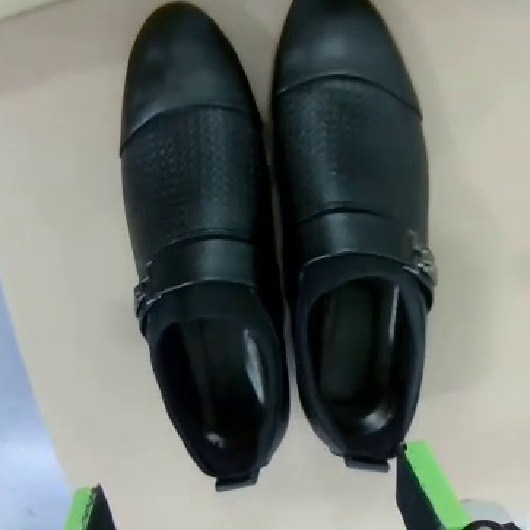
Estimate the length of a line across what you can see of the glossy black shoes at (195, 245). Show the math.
True span ≈ 7.9 cm
Endpoints: (133, 252), (274, 237)
Span in pixels = √((274 - 133)² + (252 - 237)²) = 142 px
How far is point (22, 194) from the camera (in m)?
0.342
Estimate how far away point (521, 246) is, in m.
0.316
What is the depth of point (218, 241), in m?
0.253
